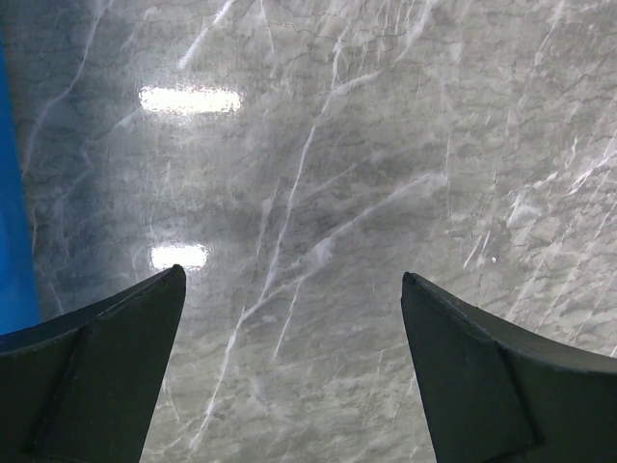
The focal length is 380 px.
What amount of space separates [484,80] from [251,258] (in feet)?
0.581

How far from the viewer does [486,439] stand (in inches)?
3.11

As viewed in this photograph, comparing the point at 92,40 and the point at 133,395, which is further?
the point at 92,40

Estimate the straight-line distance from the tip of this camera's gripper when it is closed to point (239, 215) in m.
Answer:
0.086

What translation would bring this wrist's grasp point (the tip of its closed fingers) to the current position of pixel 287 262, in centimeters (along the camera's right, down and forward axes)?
(-0.6, 0.0, 8.6)

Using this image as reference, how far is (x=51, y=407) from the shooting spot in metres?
0.073

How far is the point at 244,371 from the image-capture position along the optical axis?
0.822ft

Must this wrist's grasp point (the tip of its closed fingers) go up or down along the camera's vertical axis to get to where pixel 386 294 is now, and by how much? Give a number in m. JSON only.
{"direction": "down", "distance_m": 0.023}

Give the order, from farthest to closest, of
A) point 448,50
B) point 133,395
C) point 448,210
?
point 448,210 → point 448,50 → point 133,395

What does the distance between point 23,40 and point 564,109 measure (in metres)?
0.309

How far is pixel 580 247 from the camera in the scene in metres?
0.266

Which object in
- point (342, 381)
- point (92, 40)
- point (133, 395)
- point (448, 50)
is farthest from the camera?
point (342, 381)

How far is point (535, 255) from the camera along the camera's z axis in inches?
10.30

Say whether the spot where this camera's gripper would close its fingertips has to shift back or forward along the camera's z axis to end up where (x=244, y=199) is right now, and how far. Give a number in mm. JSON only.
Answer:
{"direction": "forward", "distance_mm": 72}

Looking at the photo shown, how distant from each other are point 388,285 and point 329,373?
0.244 feet

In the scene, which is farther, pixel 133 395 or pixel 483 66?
pixel 483 66

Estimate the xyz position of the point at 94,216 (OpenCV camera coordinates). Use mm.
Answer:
(-119, -10, 211)

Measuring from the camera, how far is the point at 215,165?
21.4cm

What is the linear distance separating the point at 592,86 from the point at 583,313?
6.41 inches

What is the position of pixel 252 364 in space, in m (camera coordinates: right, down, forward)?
(-0.037, 0.086, 0.250)

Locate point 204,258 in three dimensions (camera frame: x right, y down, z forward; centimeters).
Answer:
(-6.1, 1.4, 22.7)

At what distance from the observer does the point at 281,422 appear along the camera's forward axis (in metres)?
0.266

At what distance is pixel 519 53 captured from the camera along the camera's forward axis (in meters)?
0.224

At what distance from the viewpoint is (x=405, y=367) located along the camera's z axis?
26.9cm

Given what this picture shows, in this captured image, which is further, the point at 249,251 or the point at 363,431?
the point at 363,431

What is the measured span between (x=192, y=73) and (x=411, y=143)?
131mm

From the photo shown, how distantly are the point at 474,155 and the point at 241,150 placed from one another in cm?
14.4
